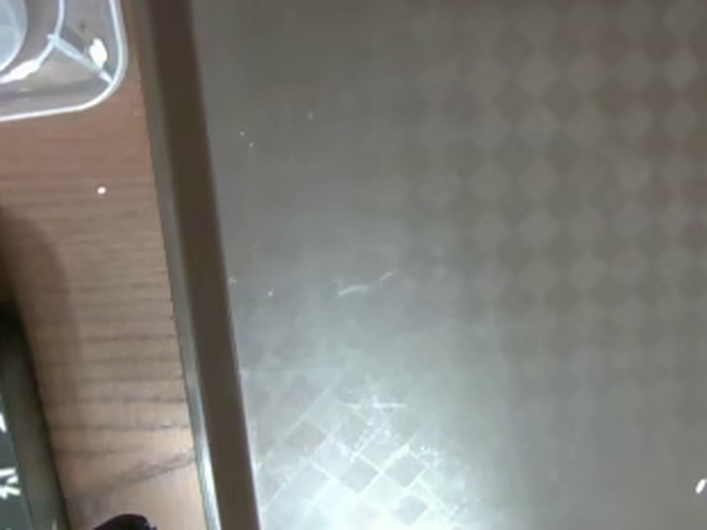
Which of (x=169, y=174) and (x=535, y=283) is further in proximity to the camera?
(x=535, y=283)

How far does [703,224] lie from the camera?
26.1 centimetres

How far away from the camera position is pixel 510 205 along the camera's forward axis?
0.838ft

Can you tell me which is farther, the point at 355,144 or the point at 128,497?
the point at 128,497

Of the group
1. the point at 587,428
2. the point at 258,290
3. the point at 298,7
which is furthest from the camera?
the point at 587,428

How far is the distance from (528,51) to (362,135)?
0.204 ft

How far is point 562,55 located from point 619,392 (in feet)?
0.423

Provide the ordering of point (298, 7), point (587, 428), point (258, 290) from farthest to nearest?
1. point (587, 428)
2. point (258, 290)
3. point (298, 7)

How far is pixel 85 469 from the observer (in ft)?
0.893

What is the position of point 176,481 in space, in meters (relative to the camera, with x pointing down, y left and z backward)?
(0.078, 0.062, -0.275)

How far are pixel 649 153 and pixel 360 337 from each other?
0.123m

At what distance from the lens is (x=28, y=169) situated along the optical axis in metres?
0.248

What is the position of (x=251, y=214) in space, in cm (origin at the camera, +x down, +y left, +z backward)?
(-1.6, 3.2, -25.2)

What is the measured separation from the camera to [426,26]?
0.790ft

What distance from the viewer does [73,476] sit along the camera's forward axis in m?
0.273

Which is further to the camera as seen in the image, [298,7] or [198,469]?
[198,469]

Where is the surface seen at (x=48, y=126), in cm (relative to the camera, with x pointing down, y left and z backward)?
(-4.2, 9.1, -24.5)

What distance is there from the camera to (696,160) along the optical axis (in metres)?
0.255

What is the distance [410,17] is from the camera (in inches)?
9.43

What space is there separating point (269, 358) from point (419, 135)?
0.303 feet

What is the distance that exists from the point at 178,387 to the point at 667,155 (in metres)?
0.191

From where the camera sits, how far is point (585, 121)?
0.820 feet

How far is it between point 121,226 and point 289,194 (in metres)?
0.054
